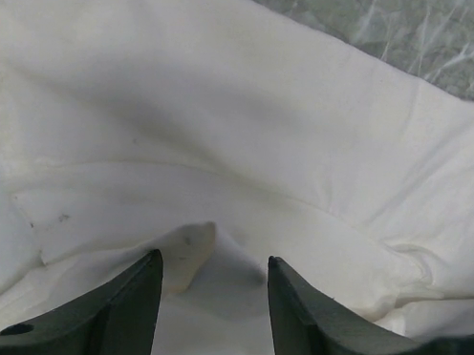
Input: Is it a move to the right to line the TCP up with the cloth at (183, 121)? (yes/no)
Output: No.
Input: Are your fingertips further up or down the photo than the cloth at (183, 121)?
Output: Down.
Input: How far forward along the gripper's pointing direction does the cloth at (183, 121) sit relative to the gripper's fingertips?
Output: Around 56 millimeters.
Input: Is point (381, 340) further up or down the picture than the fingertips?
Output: Down.
